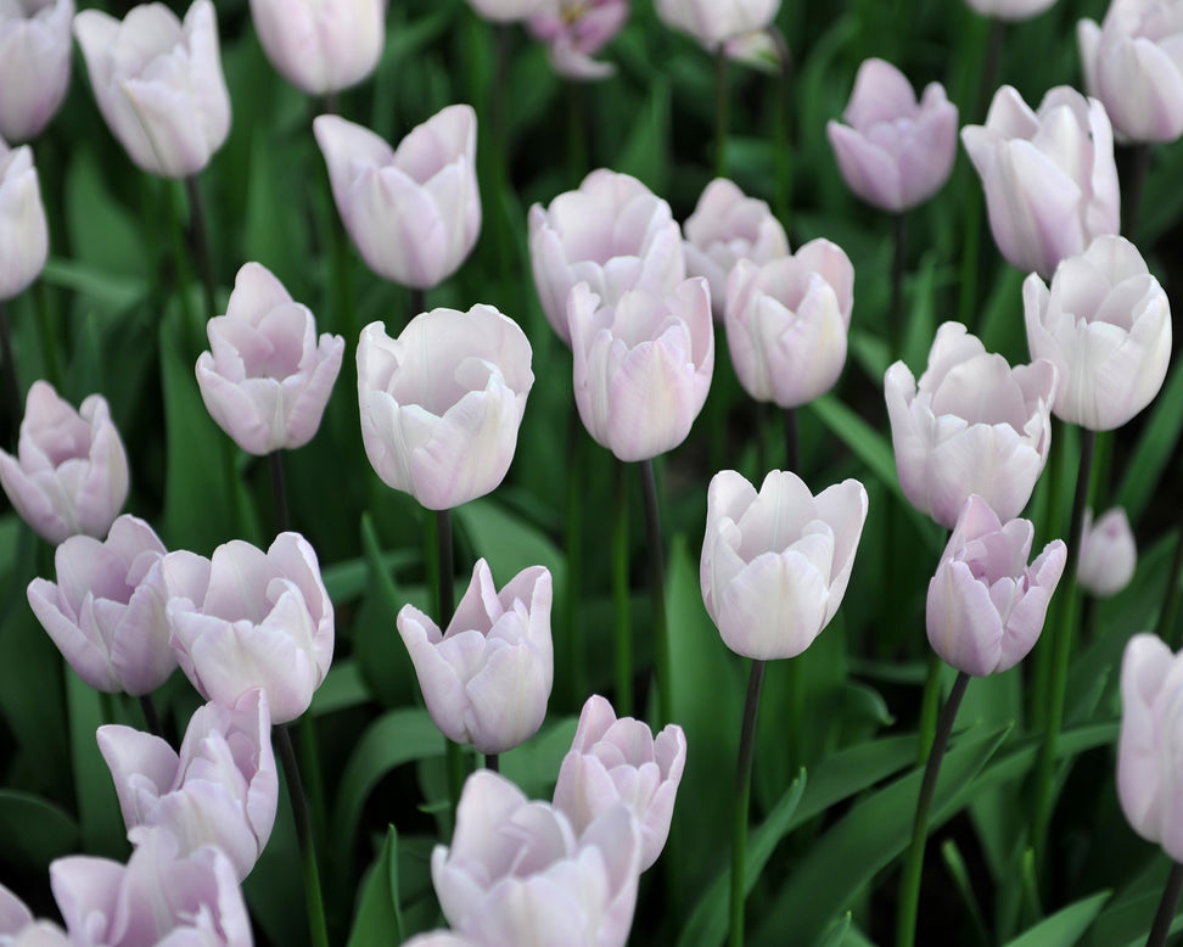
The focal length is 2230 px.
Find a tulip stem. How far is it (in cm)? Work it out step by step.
Position in the image: (923, 819)
Edge pixels: (898, 946), (959, 671)
Size in the image = sqrt((959 - 898)^2 + (946 - 671)^2) = 282 px
True size ≈ 9.3 cm
Depth = focal length * true size / size in the image = 2230 * 9.3 / 282 = 73.5 cm
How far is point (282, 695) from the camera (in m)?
0.665
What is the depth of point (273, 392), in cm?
75.9
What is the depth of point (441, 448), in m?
0.687
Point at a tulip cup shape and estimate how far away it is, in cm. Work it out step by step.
Position in the image: (969, 427)
Edge pixels: (952, 527), (971, 335)
Size in the image = sqrt((971 - 952)^2 + (527 - 335)^2) = 193 px
True size ≈ 6.1 cm
Depth = focal length * true size / size in the image = 2230 * 6.1 / 193 = 70.5 cm
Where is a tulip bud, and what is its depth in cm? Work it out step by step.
Position in the image: (443, 403)
Edge pixels: (421, 503), (475, 306)
Size in the image = sqrt((475 - 421)^2 + (503 - 306)^2) = 204 px
True size ≈ 6.4 cm
Depth = focal length * true size / size in the image = 2230 * 6.4 / 204 = 70.0 cm
